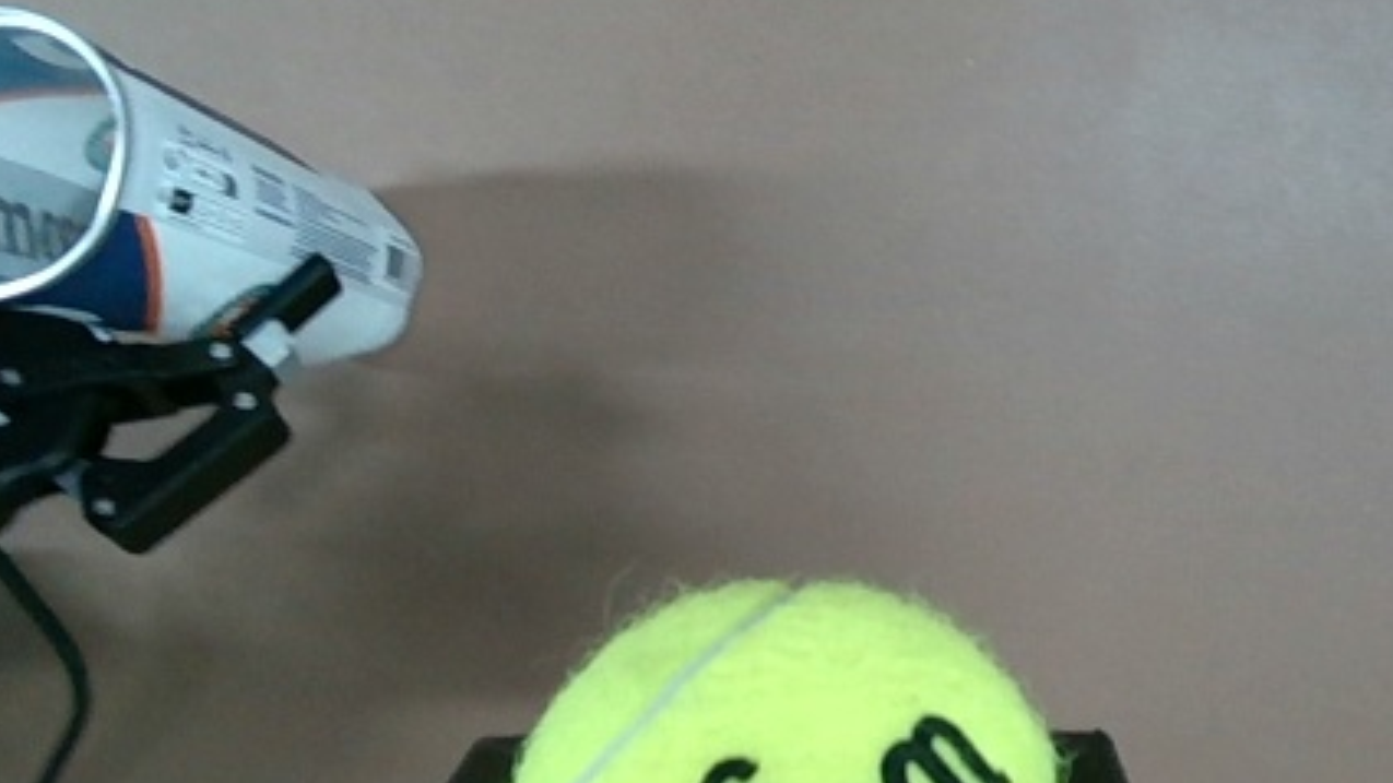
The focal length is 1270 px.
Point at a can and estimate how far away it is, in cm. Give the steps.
Position in the image: (4, 162)
Edge pixels: (99, 321), (145, 76)
Size in pixels = sqrt((145 - 99)**2 + (321 - 76)**2) = 249 px
Physical size ~ 6.8 cm
Distance from the camera = focal length * physical size / size in pixels = 1270 * 6.8 / 249 = 34.7 cm
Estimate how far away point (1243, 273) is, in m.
0.498
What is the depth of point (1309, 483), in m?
0.502
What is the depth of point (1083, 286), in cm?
50.3
